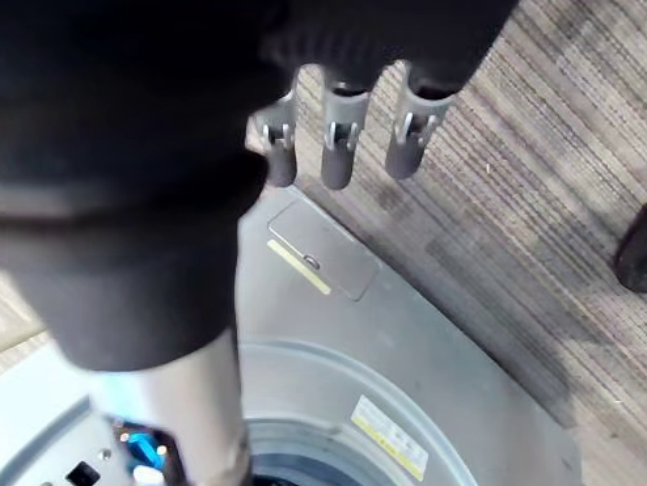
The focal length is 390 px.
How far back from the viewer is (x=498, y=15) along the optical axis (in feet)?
0.239

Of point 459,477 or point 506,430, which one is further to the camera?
point 506,430

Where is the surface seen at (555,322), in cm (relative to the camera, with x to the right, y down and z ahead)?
(31.0, 10.7, 52.6)

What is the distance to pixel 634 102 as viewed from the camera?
0.390 meters

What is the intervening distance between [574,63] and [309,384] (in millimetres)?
421

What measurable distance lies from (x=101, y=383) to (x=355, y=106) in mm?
112

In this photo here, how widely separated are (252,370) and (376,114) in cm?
33.5

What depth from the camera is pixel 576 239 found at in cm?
46.8

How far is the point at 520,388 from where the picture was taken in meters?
0.594

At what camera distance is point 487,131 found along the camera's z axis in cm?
45.6

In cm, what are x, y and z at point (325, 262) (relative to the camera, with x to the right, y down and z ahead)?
(0.2, 2.7, 54.1)

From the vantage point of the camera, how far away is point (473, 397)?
516 mm

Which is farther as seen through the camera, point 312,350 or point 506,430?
point 506,430

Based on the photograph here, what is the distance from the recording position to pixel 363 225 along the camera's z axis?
0.585 metres

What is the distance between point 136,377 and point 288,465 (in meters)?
0.347

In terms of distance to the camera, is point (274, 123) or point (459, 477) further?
point (459, 477)

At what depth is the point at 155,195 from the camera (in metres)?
0.050

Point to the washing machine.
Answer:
(426,358)
